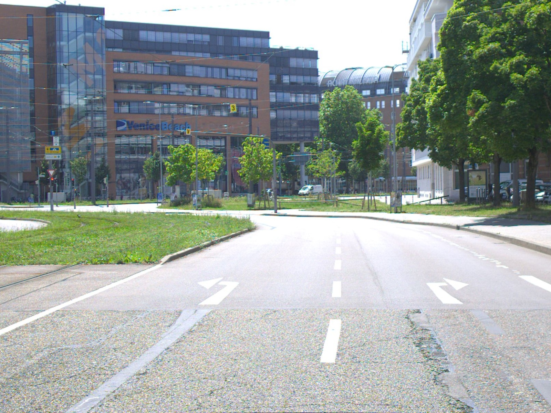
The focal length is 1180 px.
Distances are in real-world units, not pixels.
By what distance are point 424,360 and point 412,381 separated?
3.83 ft

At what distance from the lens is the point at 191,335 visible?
11.7 meters

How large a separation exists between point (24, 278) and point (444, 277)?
280 inches

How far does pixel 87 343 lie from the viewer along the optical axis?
11.2m

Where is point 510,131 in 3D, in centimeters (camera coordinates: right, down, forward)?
(1062, -336, 5310)

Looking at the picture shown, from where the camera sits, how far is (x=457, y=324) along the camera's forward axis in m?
12.7

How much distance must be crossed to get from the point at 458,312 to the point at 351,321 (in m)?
1.66

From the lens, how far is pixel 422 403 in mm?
8158

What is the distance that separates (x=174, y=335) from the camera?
38.3 ft

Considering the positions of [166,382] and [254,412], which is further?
[166,382]

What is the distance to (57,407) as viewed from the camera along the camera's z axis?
26.6ft

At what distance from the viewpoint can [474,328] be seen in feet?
40.6

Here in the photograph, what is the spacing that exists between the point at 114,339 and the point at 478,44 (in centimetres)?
4017

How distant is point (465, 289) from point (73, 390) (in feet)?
33.0

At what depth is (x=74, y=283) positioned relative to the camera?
726 inches

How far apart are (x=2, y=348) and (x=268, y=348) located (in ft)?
8.13

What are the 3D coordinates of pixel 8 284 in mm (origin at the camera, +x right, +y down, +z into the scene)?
(-4171, 1217, 18523)

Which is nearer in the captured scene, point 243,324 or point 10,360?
point 10,360

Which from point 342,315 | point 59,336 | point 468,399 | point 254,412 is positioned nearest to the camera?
point 254,412

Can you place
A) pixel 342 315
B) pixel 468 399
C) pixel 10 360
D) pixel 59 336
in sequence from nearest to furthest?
1. pixel 468 399
2. pixel 10 360
3. pixel 59 336
4. pixel 342 315

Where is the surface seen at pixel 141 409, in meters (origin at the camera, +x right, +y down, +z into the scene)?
(-0.90, 1.36, 7.95)

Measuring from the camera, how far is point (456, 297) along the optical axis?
53.6 ft

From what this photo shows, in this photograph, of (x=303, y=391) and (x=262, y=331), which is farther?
(x=262, y=331)
